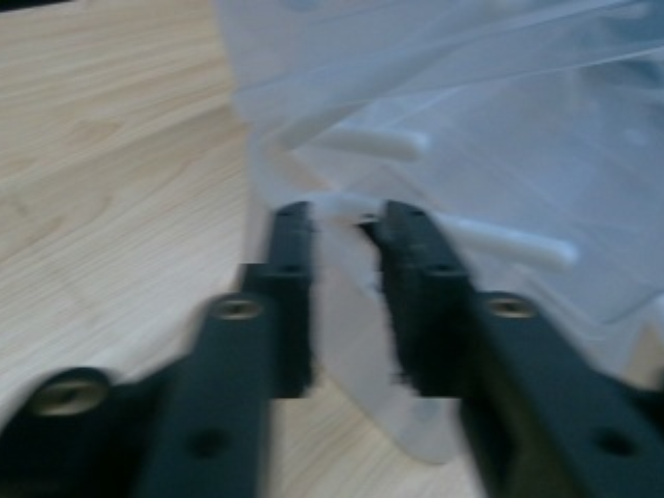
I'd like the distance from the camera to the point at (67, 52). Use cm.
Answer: 37.7
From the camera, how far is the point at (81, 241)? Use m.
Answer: 0.271
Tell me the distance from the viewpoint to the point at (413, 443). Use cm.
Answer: 24.3
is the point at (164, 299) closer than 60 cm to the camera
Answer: Yes.
